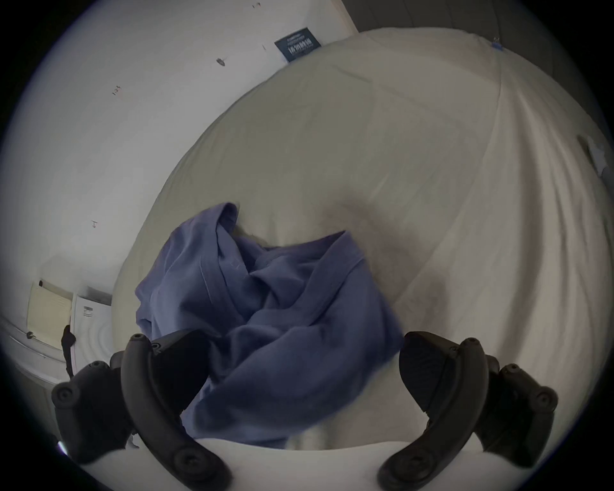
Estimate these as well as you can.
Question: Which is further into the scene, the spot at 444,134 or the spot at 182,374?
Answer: The spot at 444,134 is farther.

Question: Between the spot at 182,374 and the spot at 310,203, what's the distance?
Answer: Looks like 154 mm.

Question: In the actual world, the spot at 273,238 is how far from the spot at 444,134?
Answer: Around 200 mm, point to point.

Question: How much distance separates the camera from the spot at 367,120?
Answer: I'd estimate 167 mm.

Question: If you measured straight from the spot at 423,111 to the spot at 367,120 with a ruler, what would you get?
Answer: Close to 69 mm.

